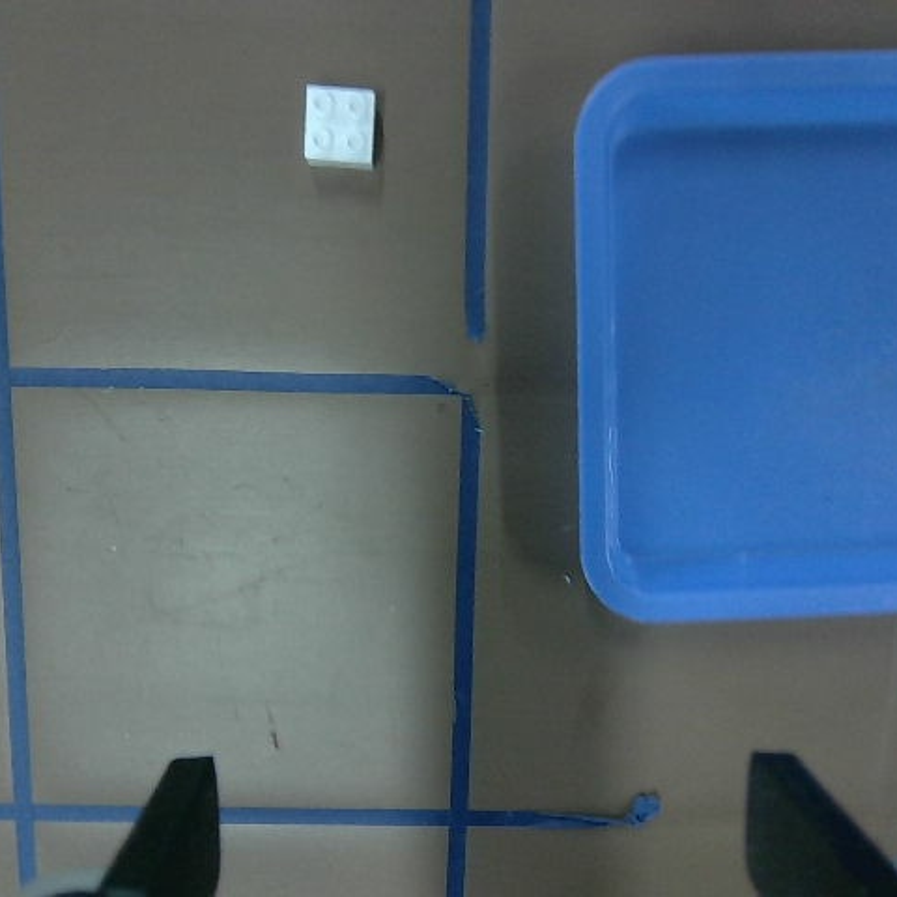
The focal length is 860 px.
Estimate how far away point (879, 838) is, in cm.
49.6
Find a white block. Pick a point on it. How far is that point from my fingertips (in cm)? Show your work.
Where the fingertips would meet: at (486, 762), depth ≈ 16.0 cm
White block: at (337, 139), depth ≈ 41.6 cm
Forward = object depth - fingertip depth = 41.6 - 16.0 = 25.6 cm
Right of the fingertips ≈ -5.3 cm
Down from the fingertips ≈ -20.7 cm
Distance = √(forward² + right² + down²) = √(25.6² + (-5.3)² + (-20.7)²) = 33.3 cm
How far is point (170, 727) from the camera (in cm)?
47.6
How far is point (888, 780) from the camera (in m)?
0.489
